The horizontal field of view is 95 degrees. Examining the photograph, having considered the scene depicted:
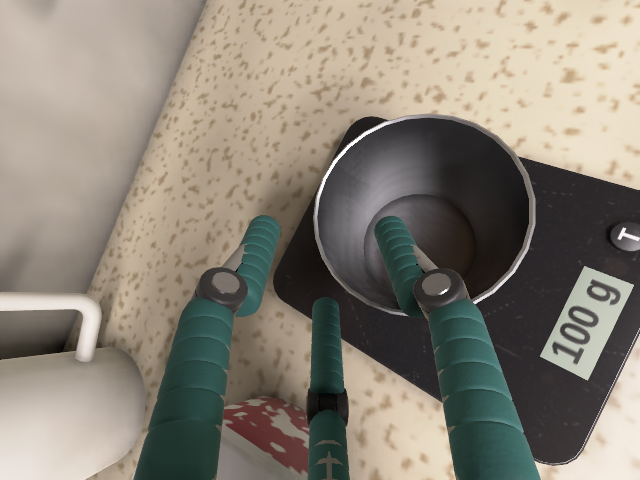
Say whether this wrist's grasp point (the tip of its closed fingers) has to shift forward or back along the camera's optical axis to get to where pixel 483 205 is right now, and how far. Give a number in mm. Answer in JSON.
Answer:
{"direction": "forward", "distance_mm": 34}

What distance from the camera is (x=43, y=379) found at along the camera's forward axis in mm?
224

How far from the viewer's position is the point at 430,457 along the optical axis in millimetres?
196

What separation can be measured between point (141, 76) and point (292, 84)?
17.8cm

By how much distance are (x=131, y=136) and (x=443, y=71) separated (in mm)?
336

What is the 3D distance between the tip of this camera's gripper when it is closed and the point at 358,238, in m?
0.082

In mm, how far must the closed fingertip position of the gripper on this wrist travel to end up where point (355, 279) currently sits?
29

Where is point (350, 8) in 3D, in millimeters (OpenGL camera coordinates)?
(30, 231, -290)

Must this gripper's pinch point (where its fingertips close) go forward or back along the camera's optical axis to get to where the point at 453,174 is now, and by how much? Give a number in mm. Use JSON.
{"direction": "forward", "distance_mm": 39}

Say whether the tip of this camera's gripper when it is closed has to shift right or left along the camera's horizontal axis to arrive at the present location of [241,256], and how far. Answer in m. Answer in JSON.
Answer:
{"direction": "left", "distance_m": 0.030}

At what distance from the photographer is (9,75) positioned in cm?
24.0

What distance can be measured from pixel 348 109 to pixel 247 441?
0.860ft

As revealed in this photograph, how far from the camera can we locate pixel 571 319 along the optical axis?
0.171 metres

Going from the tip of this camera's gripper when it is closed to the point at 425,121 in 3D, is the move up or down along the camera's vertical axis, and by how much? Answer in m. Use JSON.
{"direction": "up", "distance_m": 0.068}

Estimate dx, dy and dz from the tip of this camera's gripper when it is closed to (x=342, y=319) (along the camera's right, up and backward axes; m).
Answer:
(0.014, -0.045, -0.087)

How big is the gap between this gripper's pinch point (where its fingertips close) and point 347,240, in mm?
56

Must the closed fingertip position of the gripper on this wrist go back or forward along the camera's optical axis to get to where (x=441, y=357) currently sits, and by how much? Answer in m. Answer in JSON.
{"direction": "back", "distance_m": 0.060}

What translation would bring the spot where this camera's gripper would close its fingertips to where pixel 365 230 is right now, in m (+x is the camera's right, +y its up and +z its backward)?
(0.031, 0.021, -0.089)

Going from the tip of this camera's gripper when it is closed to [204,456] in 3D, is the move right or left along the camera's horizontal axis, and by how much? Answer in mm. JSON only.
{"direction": "left", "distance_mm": 24}

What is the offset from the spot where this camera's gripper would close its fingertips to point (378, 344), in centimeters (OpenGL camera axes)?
(3.8, -5.9, -7.5)
